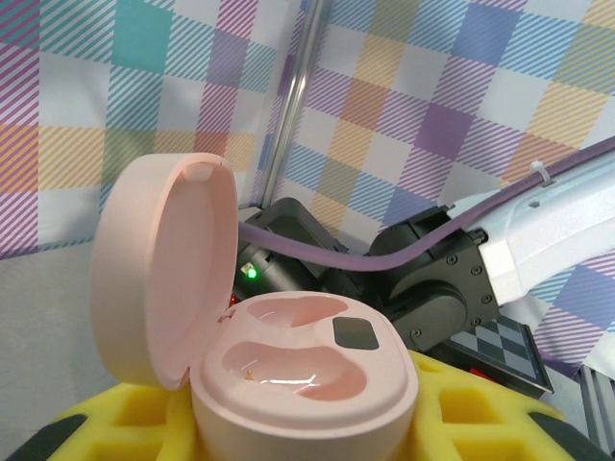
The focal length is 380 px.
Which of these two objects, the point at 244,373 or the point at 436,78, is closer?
the point at 244,373

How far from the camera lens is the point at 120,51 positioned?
1.674 ft

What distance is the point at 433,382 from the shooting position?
69mm

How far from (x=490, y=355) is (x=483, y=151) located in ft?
1.22

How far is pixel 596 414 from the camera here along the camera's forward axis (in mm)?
546

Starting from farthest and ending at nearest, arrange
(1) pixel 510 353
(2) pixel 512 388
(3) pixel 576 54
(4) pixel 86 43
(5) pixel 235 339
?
1. (3) pixel 576 54
2. (1) pixel 510 353
3. (2) pixel 512 388
4. (4) pixel 86 43
5. (5) pixel 235 339

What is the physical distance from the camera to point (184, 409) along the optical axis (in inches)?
2.52

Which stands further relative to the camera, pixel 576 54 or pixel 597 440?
pixel 576 54

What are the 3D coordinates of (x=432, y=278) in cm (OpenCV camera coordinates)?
(7.6, 2.7, 21.8)

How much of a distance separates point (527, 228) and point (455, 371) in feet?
0.57

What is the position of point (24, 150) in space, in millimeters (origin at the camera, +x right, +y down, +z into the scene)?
(-346, -101, 465)

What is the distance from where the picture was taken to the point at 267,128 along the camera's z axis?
34.00 inches

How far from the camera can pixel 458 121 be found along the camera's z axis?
2.325 ft

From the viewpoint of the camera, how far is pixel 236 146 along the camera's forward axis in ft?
2.63

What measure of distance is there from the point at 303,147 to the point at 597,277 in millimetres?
626

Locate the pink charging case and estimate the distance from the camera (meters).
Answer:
[307,383], 0.066 meters

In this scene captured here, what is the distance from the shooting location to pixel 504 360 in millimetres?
527

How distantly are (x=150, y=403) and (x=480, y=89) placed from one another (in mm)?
763
